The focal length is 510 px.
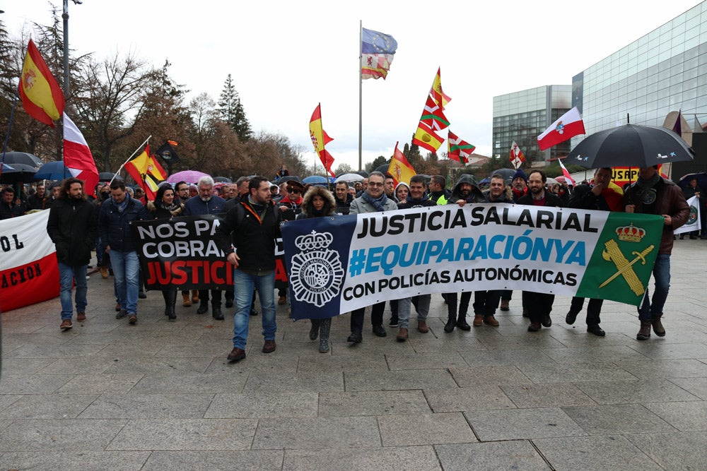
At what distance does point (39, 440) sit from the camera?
11.7 ft

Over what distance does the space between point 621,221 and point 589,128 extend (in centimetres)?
6801

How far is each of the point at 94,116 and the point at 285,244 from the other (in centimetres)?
2653

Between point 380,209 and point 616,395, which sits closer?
point 616,395

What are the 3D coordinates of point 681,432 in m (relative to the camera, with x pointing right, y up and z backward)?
(2.33, -1.40, -3.60)

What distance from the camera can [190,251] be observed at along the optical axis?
728cm

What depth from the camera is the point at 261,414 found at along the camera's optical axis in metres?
3.99

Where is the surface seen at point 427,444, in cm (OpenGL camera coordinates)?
(51, -145, -350)

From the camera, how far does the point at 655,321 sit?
19.5ft

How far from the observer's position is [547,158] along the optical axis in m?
72.6

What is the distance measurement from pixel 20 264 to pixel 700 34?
5215 centimetres

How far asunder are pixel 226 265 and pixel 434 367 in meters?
3.56

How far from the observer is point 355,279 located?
577cm

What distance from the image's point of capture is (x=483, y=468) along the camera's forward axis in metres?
3.19

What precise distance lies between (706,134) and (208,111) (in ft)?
137

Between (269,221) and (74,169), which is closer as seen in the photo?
(269,221)

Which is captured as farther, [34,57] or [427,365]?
[34,57]

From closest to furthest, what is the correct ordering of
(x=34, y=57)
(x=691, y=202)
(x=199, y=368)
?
(x=199, y=368), (x=34, y=57), (x=691, y=202)

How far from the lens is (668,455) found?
3.29m

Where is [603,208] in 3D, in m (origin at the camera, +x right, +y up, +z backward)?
(3.00, 0.32, -6.08)

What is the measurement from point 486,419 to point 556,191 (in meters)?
7.22

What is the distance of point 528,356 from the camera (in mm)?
5352

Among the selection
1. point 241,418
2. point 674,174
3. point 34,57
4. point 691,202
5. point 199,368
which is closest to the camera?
point 241,418
